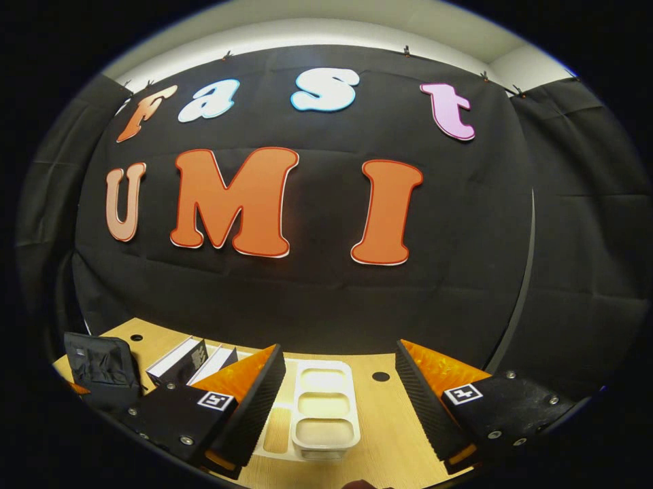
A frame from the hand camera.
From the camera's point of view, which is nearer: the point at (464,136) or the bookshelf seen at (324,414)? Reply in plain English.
The bookshelf seen at (324,414) is nearer.
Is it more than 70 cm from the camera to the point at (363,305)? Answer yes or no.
No.
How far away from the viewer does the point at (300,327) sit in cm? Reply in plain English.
Estimated at 57.3 cm.
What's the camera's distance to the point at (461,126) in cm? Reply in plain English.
It's about 47.0 cm away.
